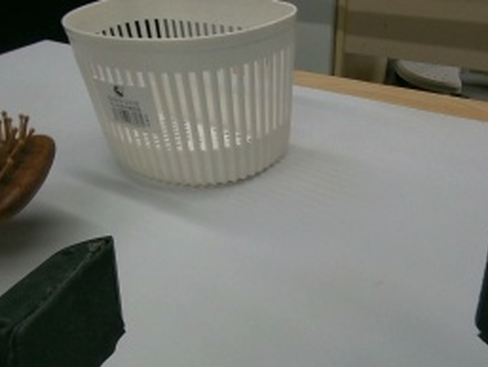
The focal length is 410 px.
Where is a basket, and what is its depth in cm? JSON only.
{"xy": [187, 61], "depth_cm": 22.7}
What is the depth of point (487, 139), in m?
0.32
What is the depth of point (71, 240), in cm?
25.1
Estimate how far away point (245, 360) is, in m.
0.18
